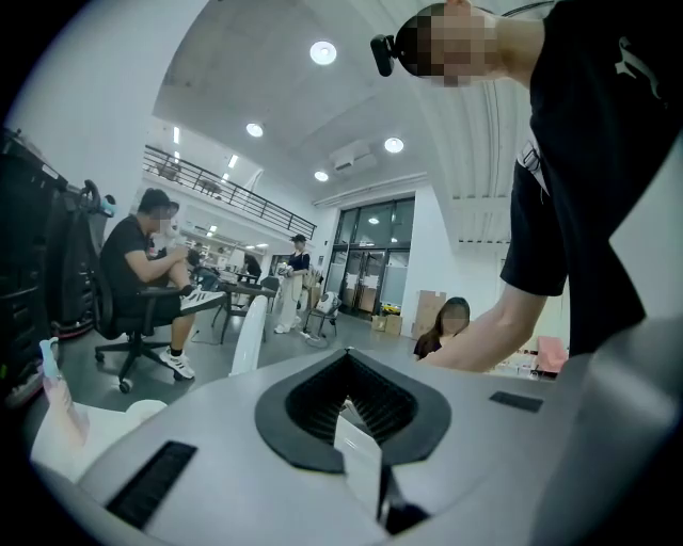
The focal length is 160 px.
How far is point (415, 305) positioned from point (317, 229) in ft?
17.970

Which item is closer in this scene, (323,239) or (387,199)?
(387,199)

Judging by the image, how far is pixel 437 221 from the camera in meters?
4.221

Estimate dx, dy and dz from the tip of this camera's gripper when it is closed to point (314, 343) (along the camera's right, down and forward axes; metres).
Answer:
(-0.437, 1.032, 2.153)

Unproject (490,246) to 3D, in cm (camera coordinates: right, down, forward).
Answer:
(369.1, -61.5, 319.6)

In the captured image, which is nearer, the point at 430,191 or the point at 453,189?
the point at 453,189

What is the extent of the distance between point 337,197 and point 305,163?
197.2cm

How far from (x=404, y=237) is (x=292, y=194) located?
17.214 feet

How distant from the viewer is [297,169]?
20.581 ft

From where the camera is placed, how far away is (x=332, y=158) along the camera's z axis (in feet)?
16.478

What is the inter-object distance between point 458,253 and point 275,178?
7353mm

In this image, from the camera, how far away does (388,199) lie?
5714 millimetres

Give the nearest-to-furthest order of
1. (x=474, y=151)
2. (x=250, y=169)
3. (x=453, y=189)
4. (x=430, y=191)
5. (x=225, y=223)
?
(x=474, y=151), (x=453, y=189), (x=430, y=191), (x=225, y=223), (x=250, y=169)

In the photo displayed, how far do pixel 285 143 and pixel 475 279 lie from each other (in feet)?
24.742

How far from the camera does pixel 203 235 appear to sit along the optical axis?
16.139 ft

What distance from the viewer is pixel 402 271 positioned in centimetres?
502.8

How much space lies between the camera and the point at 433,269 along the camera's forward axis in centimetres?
405.5

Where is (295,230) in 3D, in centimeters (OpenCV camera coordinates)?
(-213.5, -180.3, 689.1)

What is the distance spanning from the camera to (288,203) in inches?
263.38

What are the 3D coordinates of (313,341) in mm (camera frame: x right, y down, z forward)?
(-457, 1081, 2326)

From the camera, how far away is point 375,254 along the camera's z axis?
18.872 feet

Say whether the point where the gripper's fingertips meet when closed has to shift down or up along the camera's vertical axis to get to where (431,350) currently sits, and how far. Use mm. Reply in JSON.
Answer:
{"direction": "down", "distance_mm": 489}

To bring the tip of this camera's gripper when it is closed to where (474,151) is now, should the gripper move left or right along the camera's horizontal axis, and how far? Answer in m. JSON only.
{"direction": "right", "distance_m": 1.484}

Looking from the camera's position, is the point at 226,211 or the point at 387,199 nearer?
the point at 226,211

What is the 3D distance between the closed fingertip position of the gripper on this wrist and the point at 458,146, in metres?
2.286

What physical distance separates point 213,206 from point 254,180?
2.493m

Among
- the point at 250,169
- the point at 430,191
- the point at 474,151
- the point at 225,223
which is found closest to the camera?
the point at 474,151
